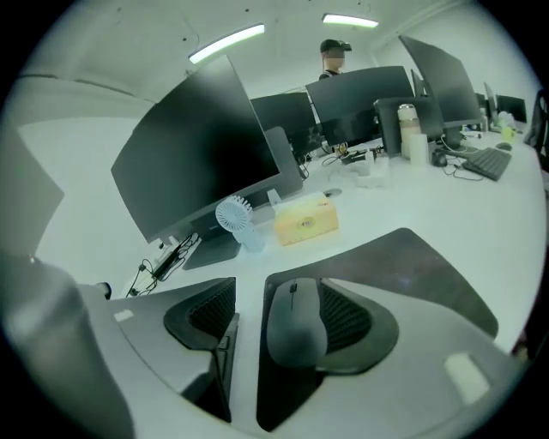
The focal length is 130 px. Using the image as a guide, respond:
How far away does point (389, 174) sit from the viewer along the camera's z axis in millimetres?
321

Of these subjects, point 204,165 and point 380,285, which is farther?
point 204,165

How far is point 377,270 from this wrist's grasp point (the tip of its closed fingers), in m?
0.144

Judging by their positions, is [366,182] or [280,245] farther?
[366,182]

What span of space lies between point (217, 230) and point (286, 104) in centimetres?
71.1

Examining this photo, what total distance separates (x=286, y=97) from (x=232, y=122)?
1.898 ft

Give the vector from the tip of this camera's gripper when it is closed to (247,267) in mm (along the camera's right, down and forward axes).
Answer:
(-50, 49, 145)

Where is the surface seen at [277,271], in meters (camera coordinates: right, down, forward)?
(0.004, 0.093, 0.212)

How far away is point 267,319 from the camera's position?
5.70 inches

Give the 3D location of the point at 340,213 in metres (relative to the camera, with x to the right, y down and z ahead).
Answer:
(0.150, -0.007, 0.276)

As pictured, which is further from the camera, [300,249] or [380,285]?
[300,249]

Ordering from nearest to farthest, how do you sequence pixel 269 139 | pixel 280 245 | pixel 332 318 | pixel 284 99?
pixel 332 318
pixel 280 245
pixel 269 139
pixel 284 99

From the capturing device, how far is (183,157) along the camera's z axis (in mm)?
245

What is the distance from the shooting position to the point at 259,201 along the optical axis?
0.491m

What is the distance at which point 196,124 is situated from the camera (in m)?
0.216

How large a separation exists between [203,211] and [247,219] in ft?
0.454

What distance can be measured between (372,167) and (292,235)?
1.203ft

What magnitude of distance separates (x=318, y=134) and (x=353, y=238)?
0.757 meters

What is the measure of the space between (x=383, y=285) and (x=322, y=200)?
0.178 m

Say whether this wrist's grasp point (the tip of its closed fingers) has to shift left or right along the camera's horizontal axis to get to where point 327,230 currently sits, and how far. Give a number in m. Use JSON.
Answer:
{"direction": "right", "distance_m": 0.108}

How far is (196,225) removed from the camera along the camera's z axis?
400 millimetres

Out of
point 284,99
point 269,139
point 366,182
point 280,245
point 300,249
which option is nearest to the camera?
point 300,249

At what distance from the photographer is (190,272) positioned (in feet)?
1.028

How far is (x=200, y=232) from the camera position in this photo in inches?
16.38

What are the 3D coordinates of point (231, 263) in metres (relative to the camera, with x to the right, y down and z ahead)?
(-0.101, 0.107, 0.280)

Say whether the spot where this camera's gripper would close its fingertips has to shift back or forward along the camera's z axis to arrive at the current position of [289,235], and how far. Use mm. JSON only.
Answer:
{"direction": "forward", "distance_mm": 140}

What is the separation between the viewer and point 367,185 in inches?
12.69
